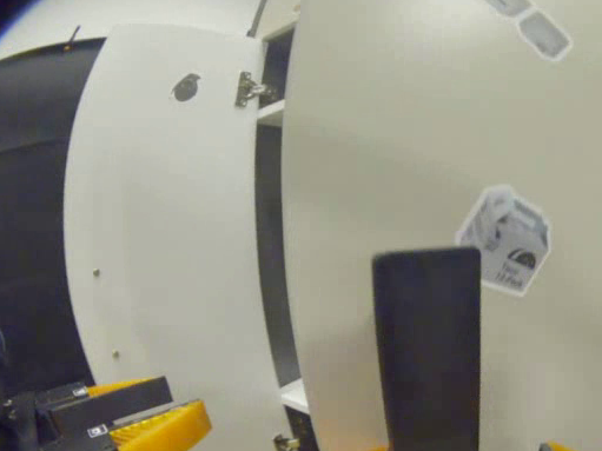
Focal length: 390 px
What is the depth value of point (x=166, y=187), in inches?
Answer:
17.6 inches.
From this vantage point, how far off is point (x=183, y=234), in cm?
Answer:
Close to 46.0 centimeters.
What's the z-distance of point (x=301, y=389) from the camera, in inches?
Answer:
Around 20.0 inches.
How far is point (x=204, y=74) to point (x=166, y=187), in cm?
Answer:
18.3 centimeters
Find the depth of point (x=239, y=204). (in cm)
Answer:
It's roughly 51.8 centimeters from the lens.
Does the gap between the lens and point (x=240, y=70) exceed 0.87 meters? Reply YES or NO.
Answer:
NO
